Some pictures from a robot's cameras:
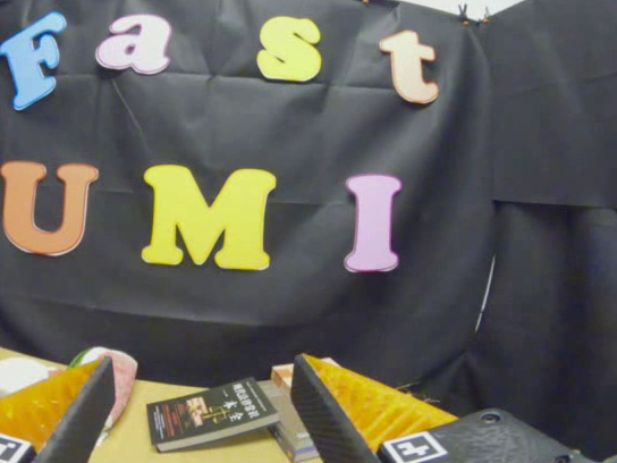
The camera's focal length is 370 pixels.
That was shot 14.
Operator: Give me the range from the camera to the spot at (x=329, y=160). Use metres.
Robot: The spot at (x=329, y=160) lies at roughly 1.025 m from the camera.
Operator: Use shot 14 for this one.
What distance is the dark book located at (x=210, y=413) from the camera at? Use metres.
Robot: The z-distance from the camera to the dark book located at (x=210, y=413) is 0.654 m.
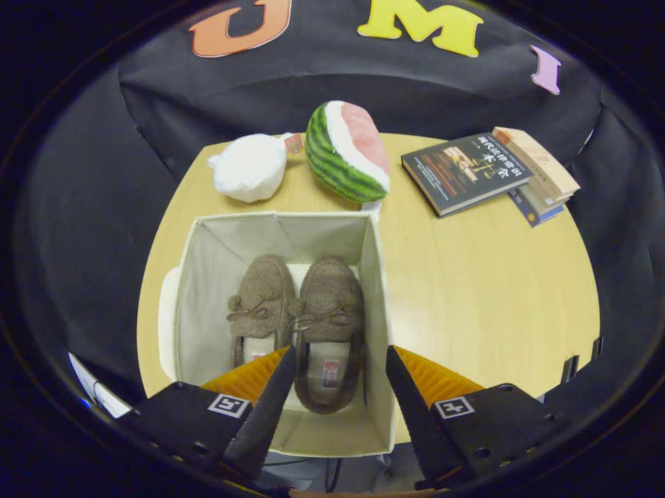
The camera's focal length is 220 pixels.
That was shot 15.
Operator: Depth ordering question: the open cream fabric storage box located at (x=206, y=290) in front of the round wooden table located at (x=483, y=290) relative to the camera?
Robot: Yes.
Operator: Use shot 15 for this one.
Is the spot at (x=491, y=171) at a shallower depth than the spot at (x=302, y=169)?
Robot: Yes.
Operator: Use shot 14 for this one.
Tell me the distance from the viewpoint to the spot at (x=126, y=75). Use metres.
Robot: Relative to the camera, the spot at (x=126, y=75) sits at a depth of 0.914 m.
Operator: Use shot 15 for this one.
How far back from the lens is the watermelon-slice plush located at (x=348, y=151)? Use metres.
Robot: The range from the camera to the watermelon-slice plush located at (x=348, y=151) is 0.324 m.
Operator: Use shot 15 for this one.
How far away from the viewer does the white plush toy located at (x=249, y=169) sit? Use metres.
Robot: The z-distance from the camera to the white plush toy located at (x=249, y=169) is 0.339 m.
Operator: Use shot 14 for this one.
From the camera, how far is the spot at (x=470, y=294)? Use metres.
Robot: The depth of the spot at (x=470, y=294) is 1.058 m.
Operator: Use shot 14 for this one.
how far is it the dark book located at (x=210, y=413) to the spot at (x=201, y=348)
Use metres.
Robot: The distance separating the dark book located at (x=210, y=413) and the spot at (x=201, y=348) is roughly 0.326 m.
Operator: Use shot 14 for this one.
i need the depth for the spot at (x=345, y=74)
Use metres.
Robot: Looking through the camera, the spot at (x=345, y=74) is about 1.035 m away.
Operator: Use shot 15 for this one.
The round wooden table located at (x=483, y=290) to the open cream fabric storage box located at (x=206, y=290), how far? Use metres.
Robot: The distance from the round wooden table located at (x=483, y=290) to the open cream fabric storage box located at (x=206, y=290) is 0.429 m.
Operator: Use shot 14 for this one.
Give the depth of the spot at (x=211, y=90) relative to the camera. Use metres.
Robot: The distance from the camera to the spot at (x=211, y=90) comes out to 0.962 m.
